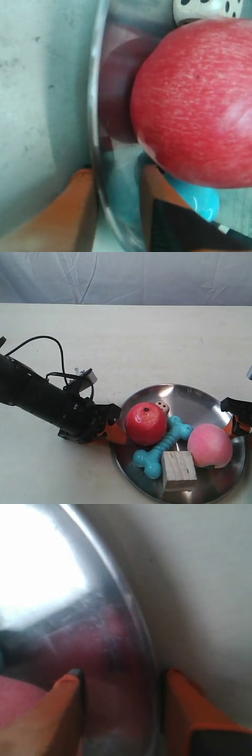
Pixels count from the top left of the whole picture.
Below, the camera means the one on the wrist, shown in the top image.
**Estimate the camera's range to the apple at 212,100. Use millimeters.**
90 mm

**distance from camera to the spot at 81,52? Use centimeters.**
10.7 cm

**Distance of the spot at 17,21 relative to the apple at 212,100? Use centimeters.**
7.2 cm

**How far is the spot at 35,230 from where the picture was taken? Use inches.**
2.6 in

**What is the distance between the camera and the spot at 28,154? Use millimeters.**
98 mm

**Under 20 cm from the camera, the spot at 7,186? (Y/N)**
Y

